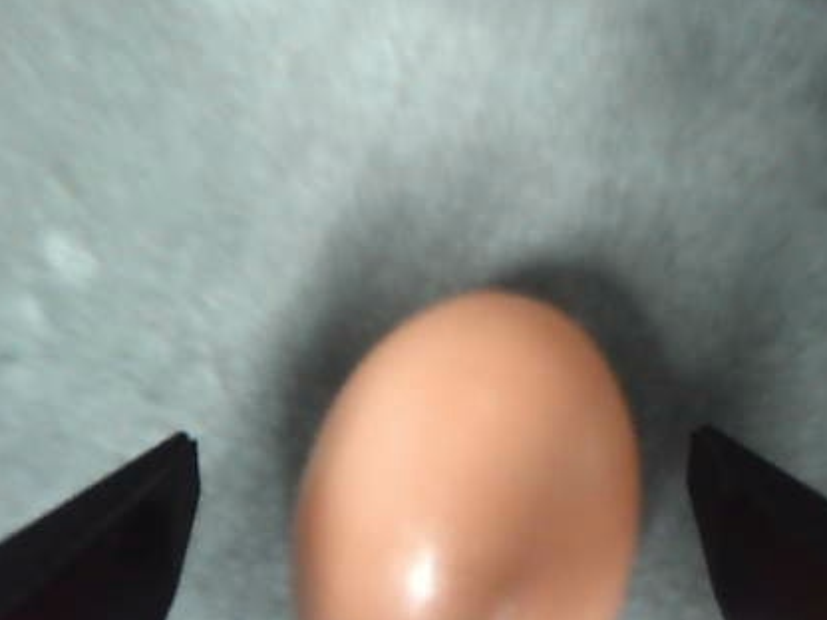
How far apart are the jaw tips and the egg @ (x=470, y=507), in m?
About 0.017 m from the egg @ (x=470, y=507).
